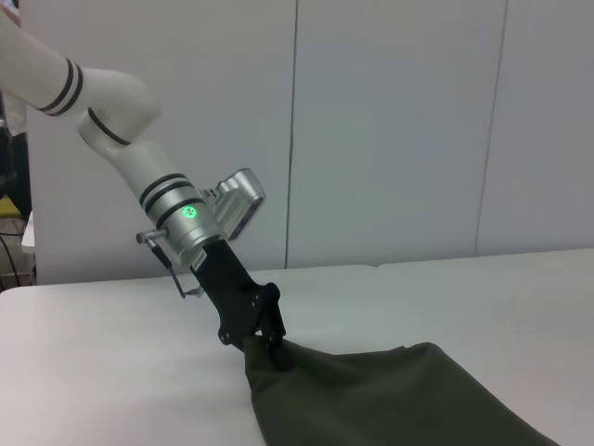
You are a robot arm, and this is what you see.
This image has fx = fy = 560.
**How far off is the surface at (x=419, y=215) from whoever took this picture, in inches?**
approx. 42 inches

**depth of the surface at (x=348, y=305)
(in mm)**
approx. 817 millimetres

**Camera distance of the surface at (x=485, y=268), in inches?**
approx. 40 inches

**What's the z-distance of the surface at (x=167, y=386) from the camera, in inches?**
approx. 23 inches

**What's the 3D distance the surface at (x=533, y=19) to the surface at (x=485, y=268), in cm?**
approx. 46 centimetres

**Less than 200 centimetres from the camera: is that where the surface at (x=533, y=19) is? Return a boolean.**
true

